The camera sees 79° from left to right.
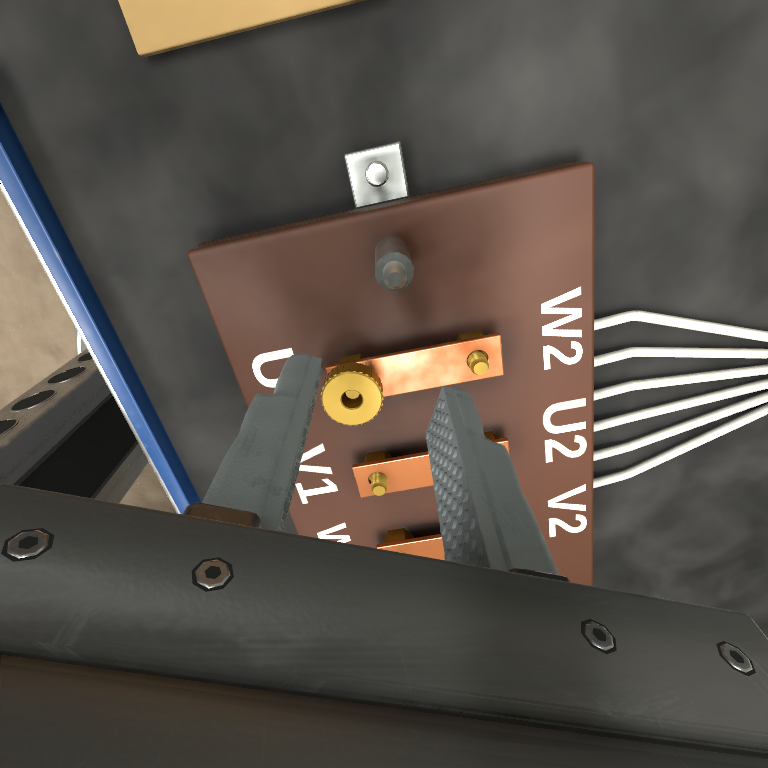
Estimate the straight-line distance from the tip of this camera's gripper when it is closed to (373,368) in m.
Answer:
0.055

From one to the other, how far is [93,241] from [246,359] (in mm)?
87

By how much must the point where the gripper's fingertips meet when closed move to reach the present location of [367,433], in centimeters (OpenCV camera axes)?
(-0.6, 2.1, 8.5)

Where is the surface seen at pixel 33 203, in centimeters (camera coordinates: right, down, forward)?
(-14.8, -7.6, 19.5)

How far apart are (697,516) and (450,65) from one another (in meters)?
0.293

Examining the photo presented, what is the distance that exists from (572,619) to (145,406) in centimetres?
24.0

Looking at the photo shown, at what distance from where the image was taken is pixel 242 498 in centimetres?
8.4

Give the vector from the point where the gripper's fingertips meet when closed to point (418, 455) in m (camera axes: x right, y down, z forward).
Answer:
(0.020, 0.031, 0.076)

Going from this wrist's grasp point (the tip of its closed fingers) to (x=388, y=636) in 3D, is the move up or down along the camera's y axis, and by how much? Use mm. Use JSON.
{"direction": "down", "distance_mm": 25}

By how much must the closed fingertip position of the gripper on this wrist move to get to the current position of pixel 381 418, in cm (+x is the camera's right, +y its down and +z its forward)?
(0.1, 1.3, 8.1)

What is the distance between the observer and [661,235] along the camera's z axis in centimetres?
21.3

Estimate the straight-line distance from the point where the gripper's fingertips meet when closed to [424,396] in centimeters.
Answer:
7.9

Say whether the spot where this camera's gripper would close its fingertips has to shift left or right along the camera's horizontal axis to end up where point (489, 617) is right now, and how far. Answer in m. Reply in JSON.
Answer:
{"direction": "right", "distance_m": 0.016}

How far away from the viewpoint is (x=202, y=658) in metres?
0.047

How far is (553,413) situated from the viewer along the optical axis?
0.766 ft

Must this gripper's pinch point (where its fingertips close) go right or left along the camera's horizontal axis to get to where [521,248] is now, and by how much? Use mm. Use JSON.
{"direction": "right", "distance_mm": 61}

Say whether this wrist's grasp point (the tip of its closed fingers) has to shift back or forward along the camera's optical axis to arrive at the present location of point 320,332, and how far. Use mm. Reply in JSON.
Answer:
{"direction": "forward", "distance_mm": 59}

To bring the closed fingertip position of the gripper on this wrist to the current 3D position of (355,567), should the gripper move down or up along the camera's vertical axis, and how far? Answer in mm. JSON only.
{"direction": "down", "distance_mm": 20}

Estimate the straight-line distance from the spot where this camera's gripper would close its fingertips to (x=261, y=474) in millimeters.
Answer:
67

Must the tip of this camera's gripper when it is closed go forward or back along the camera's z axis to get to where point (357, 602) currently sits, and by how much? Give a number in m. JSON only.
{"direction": "back", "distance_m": 0.096}
